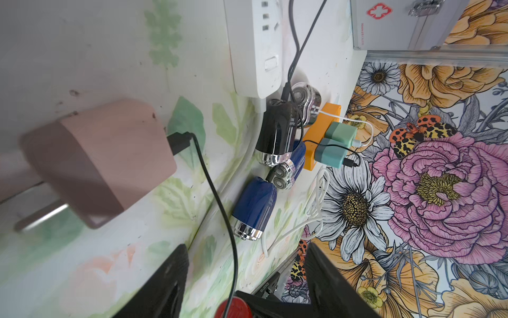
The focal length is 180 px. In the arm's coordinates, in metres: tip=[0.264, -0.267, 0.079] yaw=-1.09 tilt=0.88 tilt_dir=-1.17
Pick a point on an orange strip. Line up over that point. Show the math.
Orange strip: pixel (321, 132)
Where the gripper would land: (173, 191)
Error right in the picture ≈ 0.289 m
Error up in the picture ≈ -0.048 m (as if seen from straight overhead; perspective puts the point's pixel above the landing spot)
Picture right, in the arm's axes = (cos(yaw), sin(yaw)) = (cos(-1.09), sin(-1.09)) = (0.462, -0.887)
Picture up, in the arm's axes = (-sin(yaw), cos(yaw)) = (0.887, 0.462)
Move = error right * picture right + error up * picture up = 0.289 * (0.462, -0.887) + (-0.048) * (0.887, 0.462) = (0.091, -0.279) m
New position = tip + move = (0.264, -0.267) + (0.091, -0.279) = (0.355, -0.546) m
Length of the move = sqrt(0.091^2 + (-0.279)^2) = 0.293 m
Lined up to begin with (within 0.02 m)? 0.293 >= 0.02, so no
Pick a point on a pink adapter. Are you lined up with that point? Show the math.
Pink adapter: pixel (104, 162)
Where the gripper would land: (173, 191)
Error right in the picture ≈ -0.034 m
Error up in the picture ≈ 0.052 m
Picture right, in the arm's axes = (cos(yaw), sin(yaw)) = (cos(-1.09), sin(-1.09)) = (0.462, -0.887)
Picture up, in the arm's axes = (-sin(yaw), cos(yaw)) = (0.887, 0.462)
Move = error right * picture right + error up * picture up = -0.034 * (0.462, -0.887) + 0.052 * (0.887, 0.462) = (0.030, 0.054) m
New position = tip + move = (0.264, -0.267) + (0.030, 0.054) = (0.294, -0.213) m
Length of the move = sqrt(0.030^2 + 0.054^2) = 0.062 m
Lined up (within 0.02 m)? 0.062 >= 0.02, so no
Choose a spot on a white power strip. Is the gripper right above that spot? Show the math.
White power strip: pixel (255, 47)
Where the gripper would land: (173, 191)
Error right in the picture ≈ 0.071 m
Error up in the picture ≈ 0.089 m
Picture right, in the arm's axes = (cos(yaw), sin(yaw)) = (cos(-1.09), sin(-1.09)) = (0.462, -0.887)
Picture up, in the arm's axes = (-sin(yaw), cos(yaw)) = (0.887, 0.462)
Move = error right * picture right + error up * picture up = 0.071 * (0.462, -0.887) + 0.089 * (0.887, 0.462) = (0.112, -0.022) m
New position = tip + move = (0.264, -0.267) + (0.112, -0.022) = (0.376, -0.289) m
Length of the move = sqrt(0.112^2 + (-0.022)^2) = 0.114 m
Lined up (within 0.02 m)? 0.114 >= 0.02, so no
